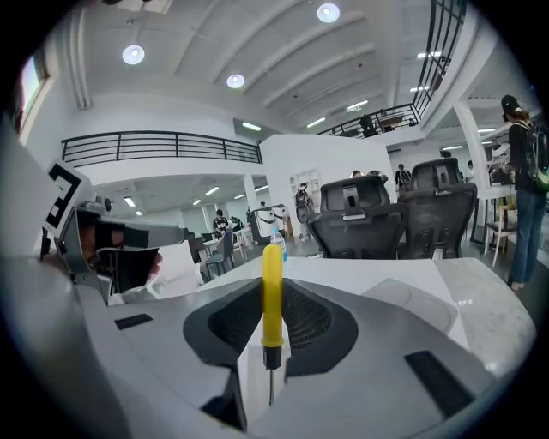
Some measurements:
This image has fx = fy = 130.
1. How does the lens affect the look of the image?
Wide fisheye distortion with dark corners.
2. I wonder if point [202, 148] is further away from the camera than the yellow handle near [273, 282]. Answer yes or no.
yes
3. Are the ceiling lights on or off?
The ceiling lights are on.
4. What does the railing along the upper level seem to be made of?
The railing seems to be made of dark metal.
